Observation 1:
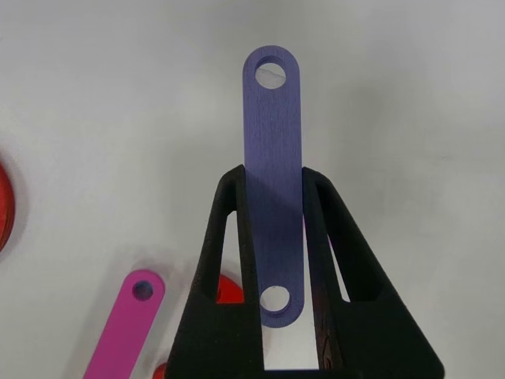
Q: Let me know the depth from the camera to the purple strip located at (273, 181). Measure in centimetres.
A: 12.1
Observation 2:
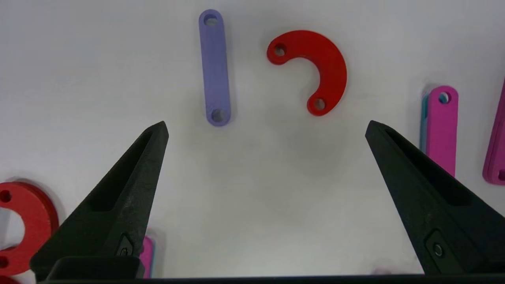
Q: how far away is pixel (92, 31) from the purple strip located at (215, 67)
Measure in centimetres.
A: 10.4
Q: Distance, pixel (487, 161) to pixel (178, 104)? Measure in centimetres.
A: 24.5
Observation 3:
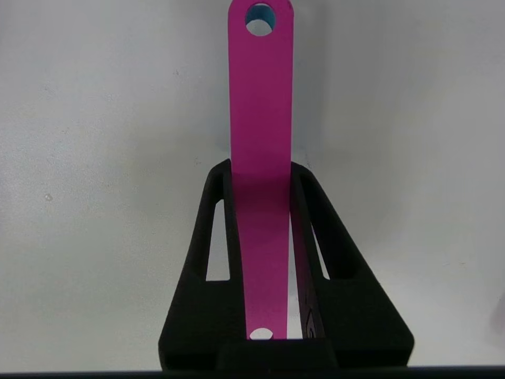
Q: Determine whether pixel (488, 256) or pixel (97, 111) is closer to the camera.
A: pixel (97, 111)
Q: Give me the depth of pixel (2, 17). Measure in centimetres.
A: 11.6
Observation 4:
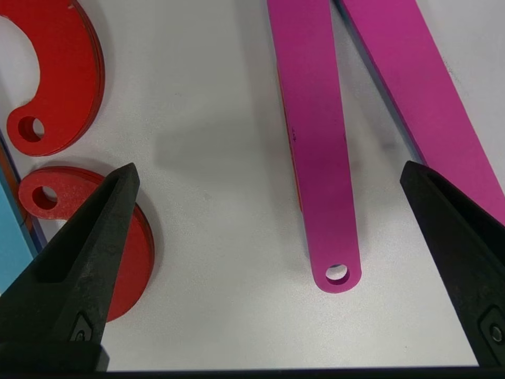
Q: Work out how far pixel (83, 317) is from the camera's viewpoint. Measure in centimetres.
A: 7.7
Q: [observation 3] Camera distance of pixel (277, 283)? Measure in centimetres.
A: 12.5
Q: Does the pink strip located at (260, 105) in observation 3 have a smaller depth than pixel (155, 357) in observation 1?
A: yep
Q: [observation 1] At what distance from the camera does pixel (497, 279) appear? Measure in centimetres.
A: 20.9
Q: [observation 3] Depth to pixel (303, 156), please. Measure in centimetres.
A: 13.4
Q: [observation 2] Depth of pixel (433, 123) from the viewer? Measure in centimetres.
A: 18.6
